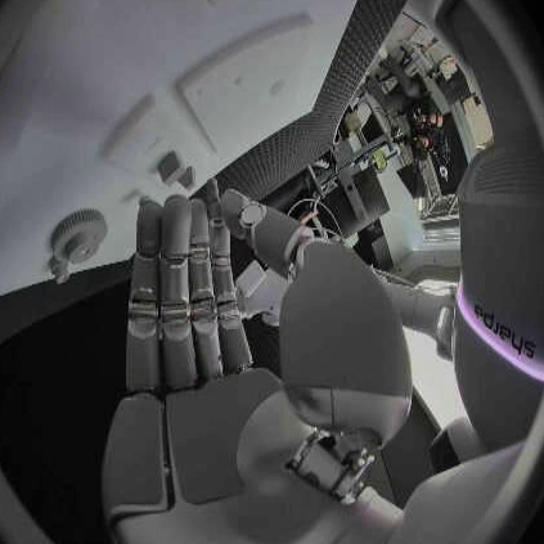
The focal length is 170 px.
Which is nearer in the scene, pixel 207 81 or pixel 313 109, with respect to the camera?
pixel 207 81

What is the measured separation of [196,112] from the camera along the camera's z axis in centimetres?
11.1

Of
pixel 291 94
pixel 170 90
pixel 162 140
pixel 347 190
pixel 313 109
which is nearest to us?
pixel 170 90

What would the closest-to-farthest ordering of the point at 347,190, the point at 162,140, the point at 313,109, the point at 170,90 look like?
the point at 170,90 → the point at 162,140 → the point at 313,109 → the point at 347,190

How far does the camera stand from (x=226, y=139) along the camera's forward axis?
17.5 cm

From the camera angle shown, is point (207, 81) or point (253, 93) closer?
point (207, 81)

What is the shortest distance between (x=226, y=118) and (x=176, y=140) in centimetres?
5.3

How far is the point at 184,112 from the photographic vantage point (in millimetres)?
103

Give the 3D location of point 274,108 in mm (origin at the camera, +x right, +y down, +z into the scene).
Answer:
(7, -158, 175)

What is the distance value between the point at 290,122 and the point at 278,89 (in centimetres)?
9.5

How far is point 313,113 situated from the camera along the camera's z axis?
25.5 cm

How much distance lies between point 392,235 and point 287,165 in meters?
3.60

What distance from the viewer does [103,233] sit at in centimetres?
12.4

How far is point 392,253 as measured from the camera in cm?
316.1

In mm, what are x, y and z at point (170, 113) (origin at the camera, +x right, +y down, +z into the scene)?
(-73, -96, 94)

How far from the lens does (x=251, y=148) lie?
9.45 inches

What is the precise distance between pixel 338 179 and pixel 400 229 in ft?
9.29

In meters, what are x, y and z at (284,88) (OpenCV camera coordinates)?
(0.018, -0.160, 0.149)

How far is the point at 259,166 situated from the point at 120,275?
14.05 inches

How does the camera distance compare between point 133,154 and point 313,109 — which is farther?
point 313,109

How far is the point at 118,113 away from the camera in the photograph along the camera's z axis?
0.203 ft

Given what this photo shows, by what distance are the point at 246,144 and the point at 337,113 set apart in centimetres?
25.3

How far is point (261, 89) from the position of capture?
0.434 ft
